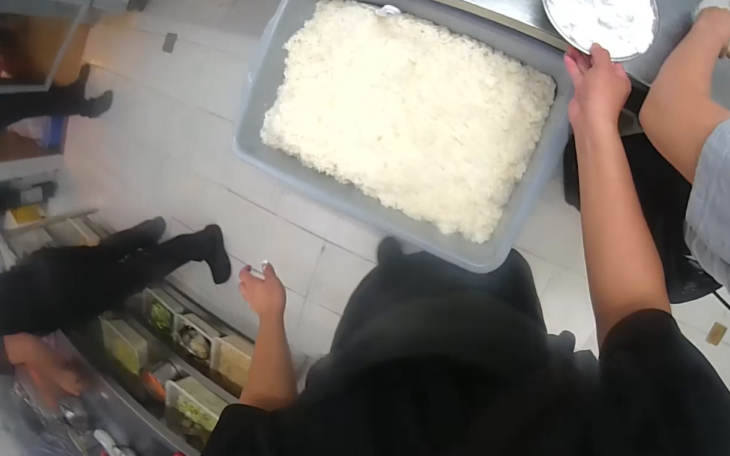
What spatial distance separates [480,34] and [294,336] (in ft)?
5.136

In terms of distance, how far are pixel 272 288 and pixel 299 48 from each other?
489 mm

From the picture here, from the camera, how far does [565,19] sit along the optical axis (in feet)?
1.204

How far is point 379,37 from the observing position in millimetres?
645

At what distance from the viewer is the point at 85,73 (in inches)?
74.66

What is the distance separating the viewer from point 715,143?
0.191 m

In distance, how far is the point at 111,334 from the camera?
1.333m

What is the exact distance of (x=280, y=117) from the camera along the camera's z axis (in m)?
0.753

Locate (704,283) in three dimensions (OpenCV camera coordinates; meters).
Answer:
(0.534, 0.097, 0.396)

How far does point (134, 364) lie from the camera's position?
1286mm

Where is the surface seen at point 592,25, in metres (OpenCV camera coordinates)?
(0.281, -0.260, 0.351)

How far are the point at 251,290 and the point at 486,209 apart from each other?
46.8 centimetres

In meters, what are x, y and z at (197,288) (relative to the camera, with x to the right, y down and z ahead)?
(-0.833, 0.295, 1.671)

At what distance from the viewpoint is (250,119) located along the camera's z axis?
72.7 cm

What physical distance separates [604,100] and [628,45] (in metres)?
0.115

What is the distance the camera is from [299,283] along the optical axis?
164.2 centimetres
